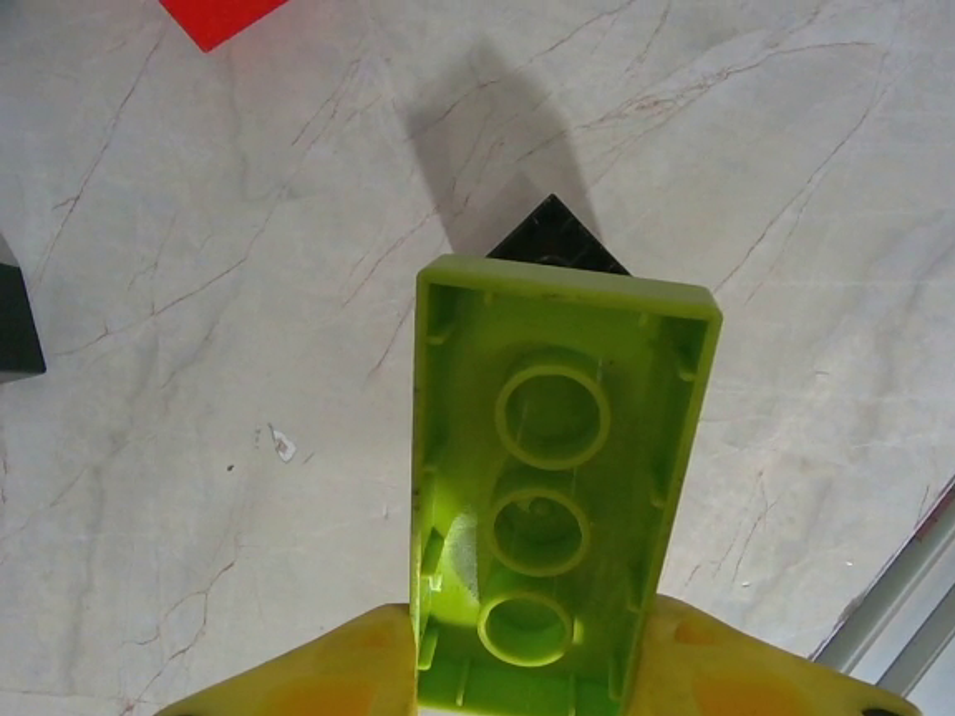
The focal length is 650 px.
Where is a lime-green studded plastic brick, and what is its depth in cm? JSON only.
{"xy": [561, 380], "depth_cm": 7.6}
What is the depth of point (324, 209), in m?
0.188
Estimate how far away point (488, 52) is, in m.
0.189
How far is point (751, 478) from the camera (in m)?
0.193
